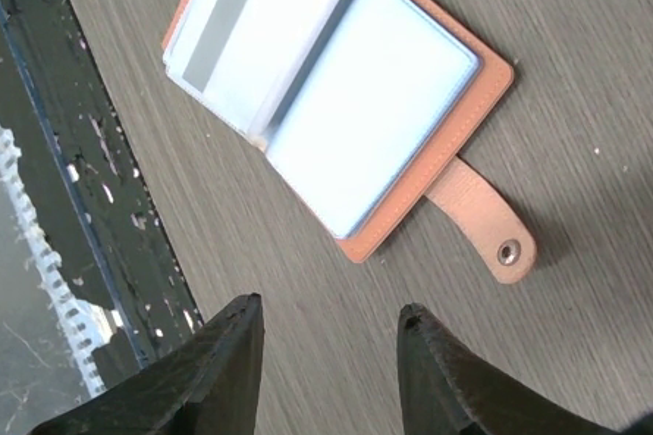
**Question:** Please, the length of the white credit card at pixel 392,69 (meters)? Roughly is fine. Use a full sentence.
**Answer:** The longest measurement of the white credit card at pixel 392,69 is around 0.09 meters.

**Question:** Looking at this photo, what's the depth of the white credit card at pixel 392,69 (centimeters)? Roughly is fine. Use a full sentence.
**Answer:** The depth of the white credit card at pixel 392,69 is 25 centimeters.

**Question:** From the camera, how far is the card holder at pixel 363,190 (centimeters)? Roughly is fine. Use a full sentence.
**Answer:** Along the camera's viewing axis, the card holder at pixel 363,190 is 27 centimeters out.

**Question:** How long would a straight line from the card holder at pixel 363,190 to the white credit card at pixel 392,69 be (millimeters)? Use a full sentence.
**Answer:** Measured in 3D, the distance from the card holder at pixel 363,190 to the white credit card at pixel 392,69 is 50 millimeters.

